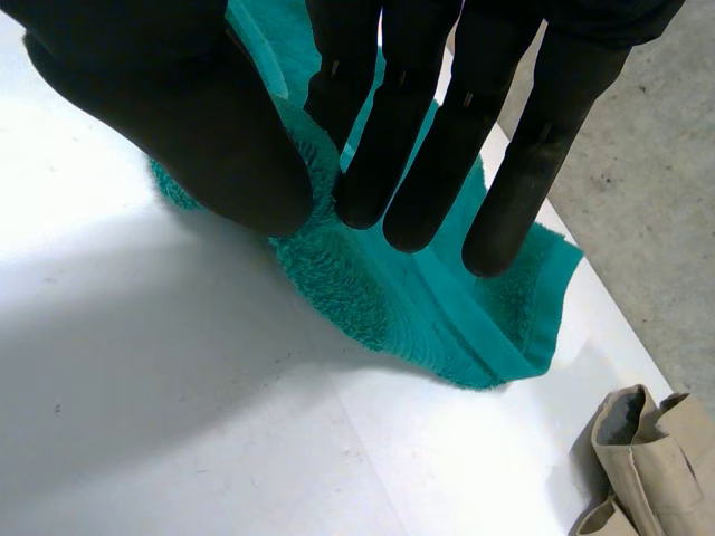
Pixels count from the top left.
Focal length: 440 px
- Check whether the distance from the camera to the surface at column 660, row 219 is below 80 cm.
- yes
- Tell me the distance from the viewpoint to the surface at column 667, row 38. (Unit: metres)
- 0.530 m
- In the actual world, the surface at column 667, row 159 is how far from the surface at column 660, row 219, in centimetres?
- 7.6 cm
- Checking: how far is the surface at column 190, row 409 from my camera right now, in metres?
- 0.155 m
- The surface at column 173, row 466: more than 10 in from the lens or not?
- no
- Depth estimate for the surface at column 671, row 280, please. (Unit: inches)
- 22.2 in
